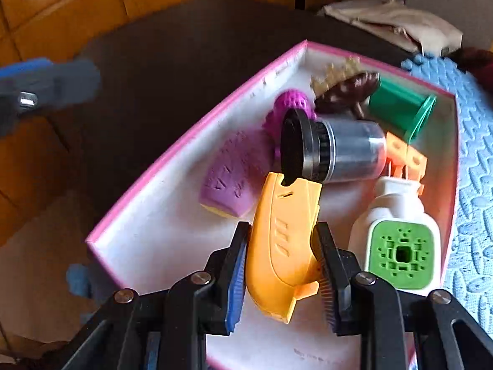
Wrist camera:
Question: Check whether the width of the jar @ (330, 147) is under 2 centimeters. Yes or no?
Answer: No

Question: For this photo, is the jar @ (330, 147) or the green cup @ (403, 111) closer to the camera?
Answer: The jar is the nearer one.

Question: How long is it, the jar @ (330, 147), in centimetres?
Answer: Around 6.9 centimeters long.

Question: Estimate the true distance between the jar @ (330, 147) and the pink box @ (154, 187). Use centimetres.
Answer: That's roughly 12.1 centimeters.

